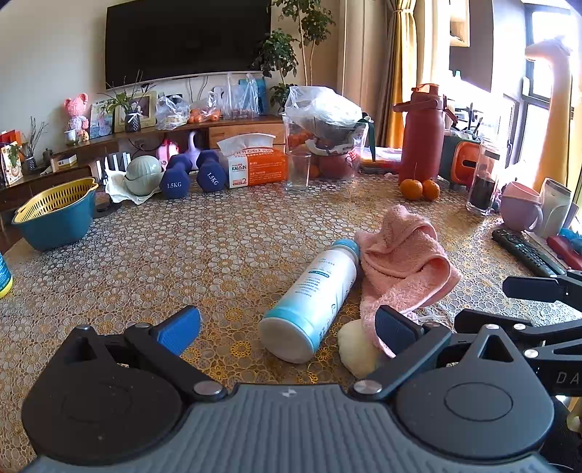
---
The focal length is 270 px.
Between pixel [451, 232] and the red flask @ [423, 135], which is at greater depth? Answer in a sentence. Of the pair pixel [451, 232] and the red flask @ [423, 135], the one farther out is the red flask @ [423, 135].
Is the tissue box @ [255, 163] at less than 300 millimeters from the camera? no
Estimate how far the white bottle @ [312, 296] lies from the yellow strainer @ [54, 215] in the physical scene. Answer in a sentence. Measured in 3D, the distance from the yellow strainer @ [54, 215] to the white bottle @ [312, 296] is 404 millimeters.
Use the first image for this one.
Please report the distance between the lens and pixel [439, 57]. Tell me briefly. Pixel [439, 57] lies at roughly 1277 millimeters from the camera.
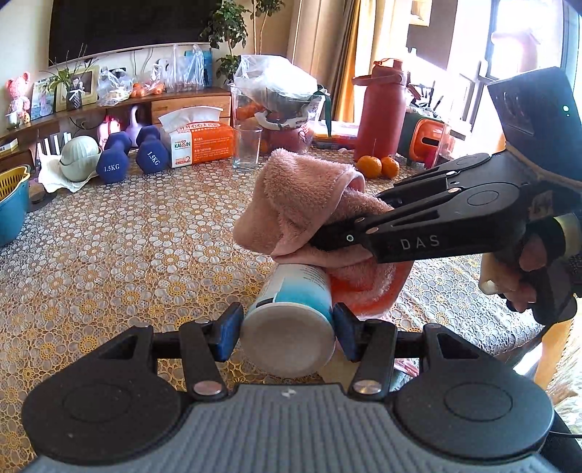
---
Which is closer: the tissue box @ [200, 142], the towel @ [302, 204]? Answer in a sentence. Between the tissue box @ [200, 142] and the towel @ [302, 204], the lens is nearest to the towel.
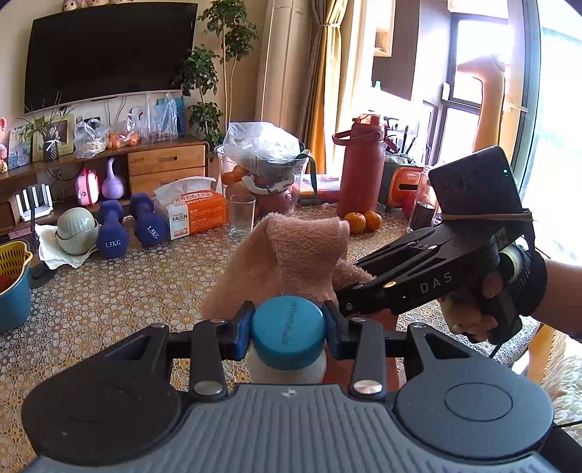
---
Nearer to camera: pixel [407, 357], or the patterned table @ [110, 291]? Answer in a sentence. Comparing pixel [407, 357] with the patterned table @ [110, 291], the nearer to the camera is pixel [407, 357].
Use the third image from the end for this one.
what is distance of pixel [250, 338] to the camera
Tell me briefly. Pixel [250, 338] lies at roughly 245 millimeters from the camera.
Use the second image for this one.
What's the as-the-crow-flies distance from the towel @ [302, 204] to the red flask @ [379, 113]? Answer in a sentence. As the crow flies, the towel @ [302, 204] to the red flask @ [379, 113] is 478 millimeters.
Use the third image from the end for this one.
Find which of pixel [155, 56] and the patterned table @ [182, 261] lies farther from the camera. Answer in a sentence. Looking at pixel [155, 56] and the patterned table @ [182, 261], the one further back is pixel [155, 56].
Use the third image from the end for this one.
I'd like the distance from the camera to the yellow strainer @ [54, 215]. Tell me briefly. The depth of the yellow strainer @ [54, 215] is 307 millimeters.
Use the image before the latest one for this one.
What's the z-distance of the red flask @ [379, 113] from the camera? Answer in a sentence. From the look of it, the red flask @ [379, 113] is 519 millimeters from the camera.
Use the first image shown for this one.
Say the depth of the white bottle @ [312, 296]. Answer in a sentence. The distance between the lens and the white bottle @ [312, 296] is 223 millimeters.
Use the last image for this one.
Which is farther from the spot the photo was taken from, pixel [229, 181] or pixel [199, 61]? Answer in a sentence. Out of pixel [229, 181] and pixel [199, 61], the one further from the camera is pixel [199, 61].
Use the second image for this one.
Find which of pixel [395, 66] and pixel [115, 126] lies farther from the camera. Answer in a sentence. Of pixel [395, 66] and pixel [115, 126], the more remote from the camera is pixel [115, 126].
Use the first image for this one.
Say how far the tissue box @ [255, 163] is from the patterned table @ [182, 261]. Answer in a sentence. In the real scene, the tissue box @ [255, 163] and the patterned table @ [182, 261] are separated by 292 millimeters, point to point.
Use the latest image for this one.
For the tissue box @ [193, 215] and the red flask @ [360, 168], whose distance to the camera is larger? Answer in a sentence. Between the tissue box @ [193, 215] and the red flask @ [360, 168], the more distant from the lens is the red flask.
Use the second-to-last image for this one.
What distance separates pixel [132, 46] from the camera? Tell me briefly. Pixel [132, 46] appears at a camera distance of 1184 millimeters.
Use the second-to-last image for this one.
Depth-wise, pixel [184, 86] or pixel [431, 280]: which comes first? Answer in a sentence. Of the two, pixel [184, 86] and pixel [431, 280], the one nearest the camera is pixel [431, 280].
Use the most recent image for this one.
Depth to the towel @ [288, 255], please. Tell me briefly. The camera is separated from the towel @ [288, 255] by 157 millimeters.
